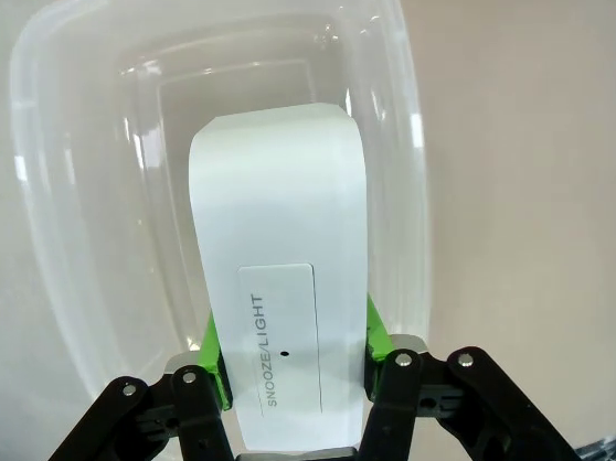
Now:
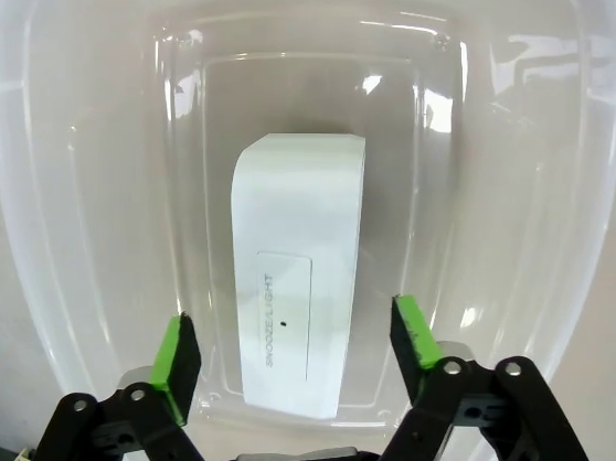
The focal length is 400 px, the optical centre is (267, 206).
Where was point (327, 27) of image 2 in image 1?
[238, 46]
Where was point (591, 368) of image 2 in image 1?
[539, 300]
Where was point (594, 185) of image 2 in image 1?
[481, 127]
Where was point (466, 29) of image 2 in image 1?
[341, 27]
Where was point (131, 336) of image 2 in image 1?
[122, 300]
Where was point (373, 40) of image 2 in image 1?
[272, 49]
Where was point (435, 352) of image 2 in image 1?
on the gripper
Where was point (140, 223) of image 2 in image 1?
[123, 209]
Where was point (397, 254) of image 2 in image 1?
hidden
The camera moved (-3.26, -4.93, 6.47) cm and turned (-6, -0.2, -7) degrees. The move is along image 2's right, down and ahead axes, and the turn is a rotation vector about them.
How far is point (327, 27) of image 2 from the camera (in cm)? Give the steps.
Match in image 1: (238, 46)
Lens distortion: too large to triangulate
Estimated depth ≈ 17.8 cm
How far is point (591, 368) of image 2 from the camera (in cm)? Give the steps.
Match in image 1: (539, 300)
Lens distortion: too large to triangulate
Estimated depth ≈ 21.8 cm
